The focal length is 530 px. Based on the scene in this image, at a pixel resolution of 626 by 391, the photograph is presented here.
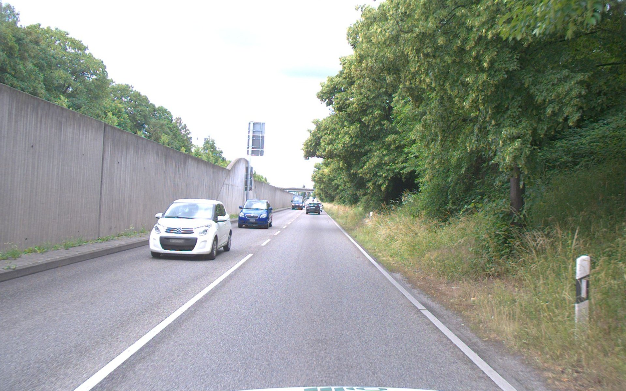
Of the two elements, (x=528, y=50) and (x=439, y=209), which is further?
(x=439, y=209)

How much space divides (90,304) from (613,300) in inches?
257

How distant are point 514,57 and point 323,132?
73.1 feet

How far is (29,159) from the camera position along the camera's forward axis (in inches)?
449

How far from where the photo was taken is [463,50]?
880 cm

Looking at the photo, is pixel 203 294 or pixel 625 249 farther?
pixel 203 294

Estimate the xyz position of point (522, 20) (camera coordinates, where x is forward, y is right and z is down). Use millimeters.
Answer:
(5027, 1951, -1562)

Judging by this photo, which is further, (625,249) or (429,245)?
(429,245)

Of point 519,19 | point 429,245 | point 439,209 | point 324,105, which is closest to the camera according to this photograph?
point 519,19

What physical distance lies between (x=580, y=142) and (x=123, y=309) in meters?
13.2

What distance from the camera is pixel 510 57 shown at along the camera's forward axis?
27.5ft

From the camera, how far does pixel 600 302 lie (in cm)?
568

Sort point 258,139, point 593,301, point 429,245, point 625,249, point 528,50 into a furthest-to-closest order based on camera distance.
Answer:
point 258,139
point 429,245
point 528,50
point 625,249
point 593,301

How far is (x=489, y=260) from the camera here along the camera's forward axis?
34.4 feet

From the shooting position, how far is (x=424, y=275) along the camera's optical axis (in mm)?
11460

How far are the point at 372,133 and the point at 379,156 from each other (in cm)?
176

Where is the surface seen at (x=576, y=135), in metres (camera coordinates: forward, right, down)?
(18.10, 8.89, -1.87)

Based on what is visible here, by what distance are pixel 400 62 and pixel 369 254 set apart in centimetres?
641

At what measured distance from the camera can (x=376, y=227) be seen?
73.9ft

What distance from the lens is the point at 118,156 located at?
1658cm

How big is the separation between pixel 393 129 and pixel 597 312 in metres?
23.1

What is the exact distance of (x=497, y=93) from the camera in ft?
28.5

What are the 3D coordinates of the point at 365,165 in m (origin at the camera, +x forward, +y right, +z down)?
(29.39, 2.64, -1.42)
